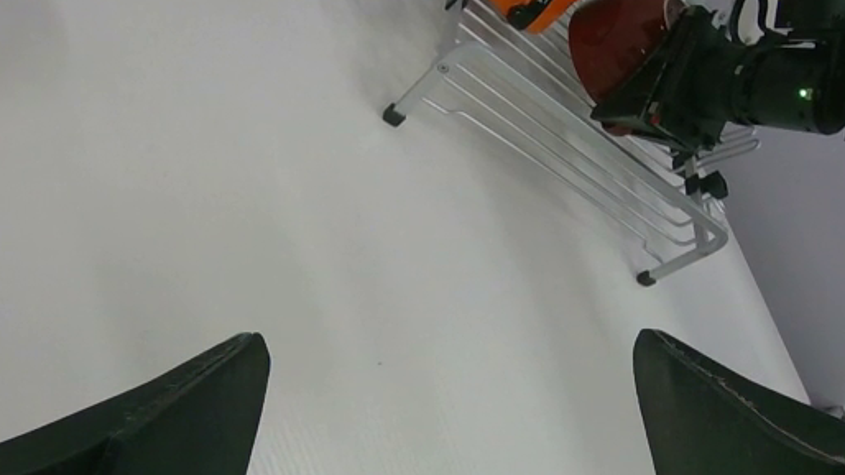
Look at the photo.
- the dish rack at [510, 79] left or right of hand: right
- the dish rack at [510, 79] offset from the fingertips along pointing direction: 30.7 cm
